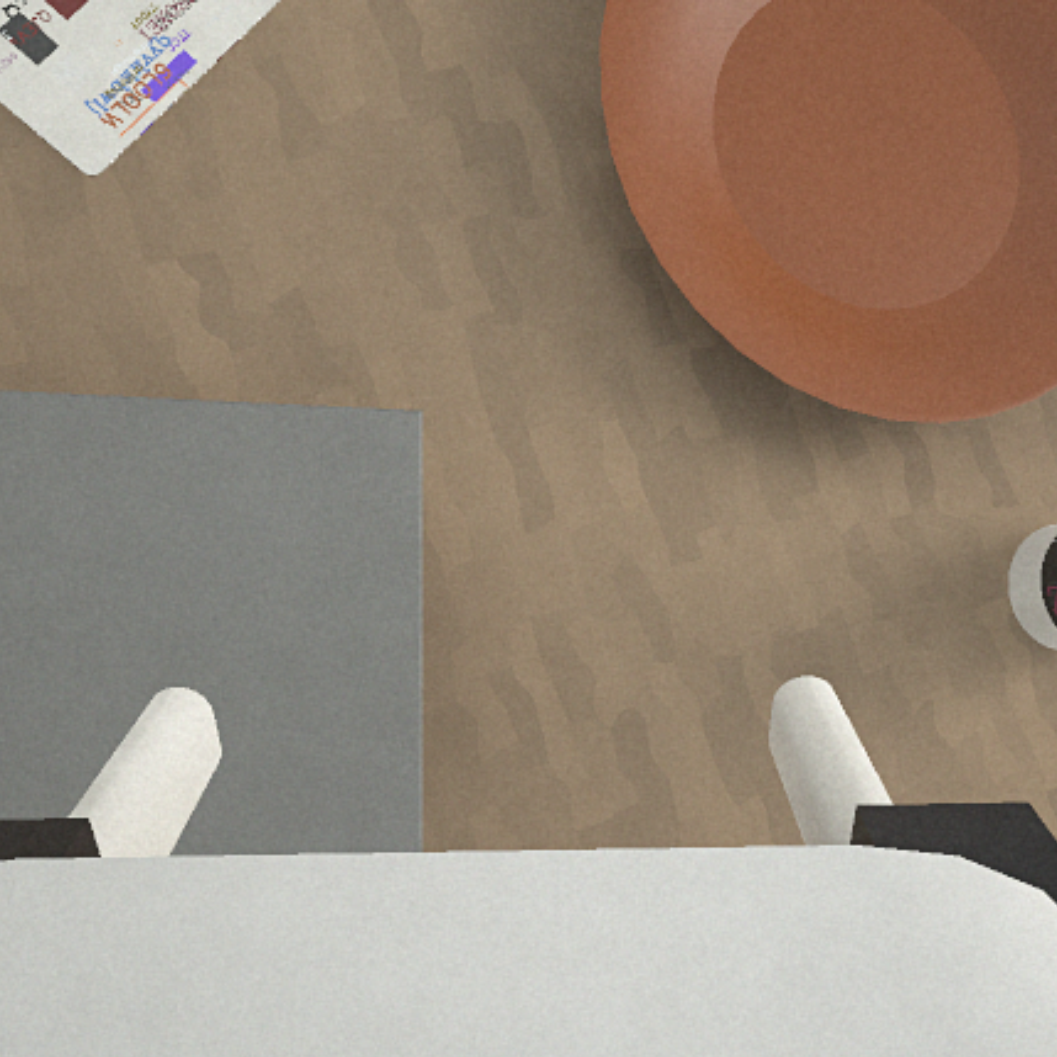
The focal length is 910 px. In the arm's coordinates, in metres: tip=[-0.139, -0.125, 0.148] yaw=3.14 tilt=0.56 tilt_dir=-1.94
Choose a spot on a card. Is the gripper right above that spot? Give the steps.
Card: at (94, 62)
Where the gripper would land: (427, 689)
Offset right in the picture: about -0.091 m
Offset up in the picture: about 0.178 m
Picture right, in the arm's axes = (cos(yaw), sin(yaw)) = (cos(3.14), sin(3.14)) = (-1.000, 0.002)
Picture up, in the arm's axes = (-sin(yaw), cos(yaw)) = (-0.002, -1.000)
Move = offset right * picture right + offset up * picture up = -0.091 * (-1.000, 0.002) + 0.178 * (-0.002, -1.000) = (0.091, -0.178) m
Goal = tip + move = (-0.139, -0.125) + (0.091, -0.178) = (-0.048, -0.303) m
Distance to move = sqrt(0.091^2 + (-0.178)^2) = 0.200 m
Lined up (within 0.02 m)? 0.200 >= 0.02, so no
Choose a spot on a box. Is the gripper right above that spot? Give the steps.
Box: at (114, 597)
Where the gripper would land: (427, 689)
Offset right in the picture: about -0.068 m
Offset up in the picture: about 0.024 m
Picture right, in the arm's axes = (cos(yaw), sin(yaw)) = (cos(3.14), sin(3.14)) = (-1.000, 0.002)
Picture up, in the arm's axes = (-sin(yaw), cos(yaw)) = (-0.002, -1.000)
Move = offset right * picture right + offset up * picture up = -0.068 * (-1.000, 0.002) + 0.024 * (-0.002, -1.000) = (0.068, -0.024) m
Goal = tip + move = (-0.139, -0.125) + (0.068, -0.024) = (-0.071, -0.149) m
Distance to move = sqrt(0.068^2 + (-0.024)^2) = 0.072 m
Lined up (within 0.02 m)? 0.072 >= 0.02, so no
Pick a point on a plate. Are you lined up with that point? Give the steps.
Plate: at (895, 186)
Where the gripper would land: (427, 689)
Offset right in the picture: about 0.158 m
Offset up in the picture: about 0.164 m
Picture right, in the arm's axes = (cos(yaw), sin(yaw)) = (cos(3.14), sin(3.14)) = (-1.000, 0.002)
Picture up, in the arm's axes = (-sin(yaw), cos(yaw)) = (-0.002, -1.000)
Move = offset right * picture right + offset up * picture up = 0.158 * (-1.000, 0.002) + 0.164 * (-0.002, -1.000) = (-0.158, -0.164) m
Goal = tip + move = (-0.139, -0.125) + (-0.158, -0.164) = (-0.297, -0.289) m
Distance to move = sqrt((-0.158)^2 + (-0.164)^2) = 0.228 m
Lined up (within 0.02 m)? 0.228 >= 0.02, so no
